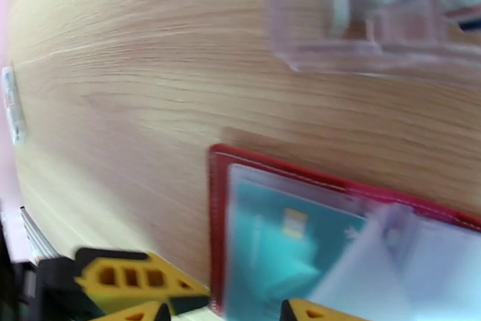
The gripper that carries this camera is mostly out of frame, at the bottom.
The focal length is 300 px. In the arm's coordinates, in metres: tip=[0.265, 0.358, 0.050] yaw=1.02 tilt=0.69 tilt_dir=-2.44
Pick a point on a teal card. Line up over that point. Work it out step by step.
Teal card: at (286, 238)
Where the gripper would land: (280, 264)
Offset right in the image: about 0.002 m
Offset up in the image: about 0.013 m
Image right, in the arm's axes = (cos(yaw), sin(yaw)) = (cos(1.02), sin(1.02)) = (0.523, 0.852)
Image up, in the arm's axes = (-sin(yaw), cos(yaw)) = (-0.852, 0.523)
Move = offset right * image right + offset up * image up = 0.002 * (0.523, 0.852) + 0.013 * (-0.852, 0.523) = (-0.010, 0.009) m
New position = tip + move = (0.265, 0.358) + (-0.010, 0.009) = (0.255, 0.367) m
Length of the move = sqrt((-0.010)^2 + 0.009^2) = 0.013 m
Lined up before the move (within 0.02 m)? 0.013 < 0.02, so yes
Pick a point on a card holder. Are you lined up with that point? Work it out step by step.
Card holder: at (388, 276)
Where the gripper would land: (280, 264)
Offset right in the image: about 0.046 m
Offset up in the image: about 0.009 m (measured in the arm's xy plane; from this camera angle, the point appears below the landing spot)
Image right, in the arm's axes = (cos(yaw), sin(yaw)) = (cos(1.02), sin(1.02)) = (0.523, 0.852)
Image up, in the arm's axes = (-sin(yaw), cos(yaw)) = (-0.852, 0.523)
Move = offset right * image right + offset up * image up = 0.046 * (0.523, 0.852) + 0.009 * (-0.852, 0.523) = (0.016, 0.044) m
New position = tip + move = (0.265, 0.358) + (0.016, 0.044) = (0.281, 0.402) m
Length of the move = sqrt(0.016^2 + 0.044^2) = 0.047 m
Lined up (within 0.02 m)? 0.047 >= 0.02, so no
